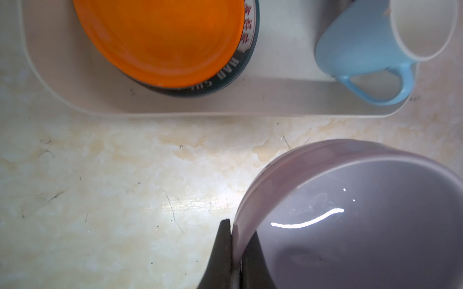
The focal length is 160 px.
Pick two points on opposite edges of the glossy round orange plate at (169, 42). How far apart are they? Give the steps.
Physical size ≈ 13.3 cm
Edges: (93, 43), (238, 43)
Size in the image = 238 - 93 = 145 px
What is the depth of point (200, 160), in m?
0.218
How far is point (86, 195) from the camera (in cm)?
19.2
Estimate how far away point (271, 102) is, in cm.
23.0
